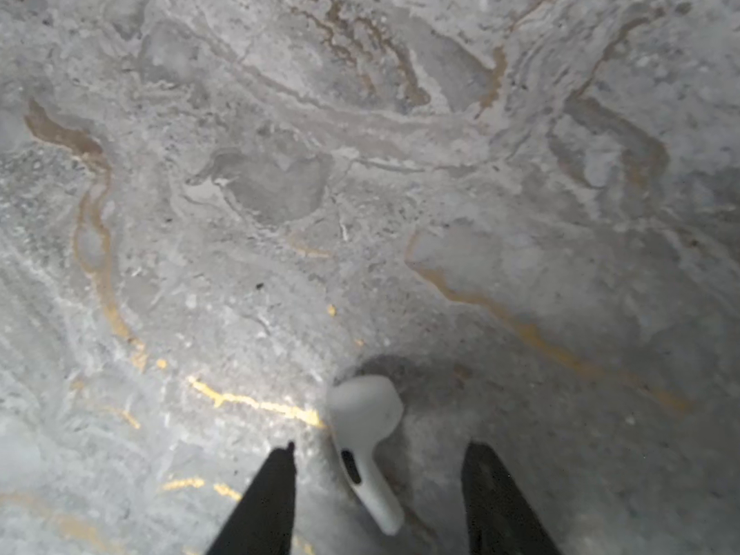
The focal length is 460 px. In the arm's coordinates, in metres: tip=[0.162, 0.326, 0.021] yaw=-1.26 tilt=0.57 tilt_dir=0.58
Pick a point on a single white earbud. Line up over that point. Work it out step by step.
Single white earbud: pixel (364, 416)
Where the gripper would land: (385, 447)
Offset right in the image ~ -0.004 m
Offset up in the image ~ 0.007 m
Image right, in the arm's axes = (cos(yaw), sin(yaw)) = (cos(-1.26), sin(-1.26)) = (0.306, -0.952)
Image up, in the arm's axes = (-sin(yaw), cos(yaw)) = (0.952, 0.306)
Move = offset right * image right + offset up * image up = -0.004 * (0.306, -0.952) + 0.007 * (0.952, 0.306) = (0.005, 0.006) m
Target = tip + move = (0.162, 0.326) + (0.005, 0.006) = (0.167, 0.332) m
Length of the move = sqrt(0.005**2 + 0.006**2) = 0.008 m
Lined up before the move (within 0.02 m)? 0.008 < 0.02, so yes
